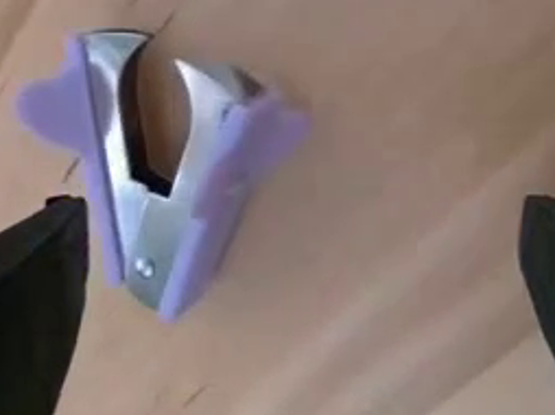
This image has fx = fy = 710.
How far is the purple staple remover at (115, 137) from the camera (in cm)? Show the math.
True span ≈ 4.5 cm
Edges: (33, 83), (237, 218)
Span in pixels = sqrt((237 - 33)^2 + (218 - 83)^2) = 245 px
Distance = focal length * true span / span in pixels = 710 * 4.5 / 245 = 13.0 cm
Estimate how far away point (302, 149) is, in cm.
12.9
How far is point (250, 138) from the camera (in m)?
0.12
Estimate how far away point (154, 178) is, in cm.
13.4
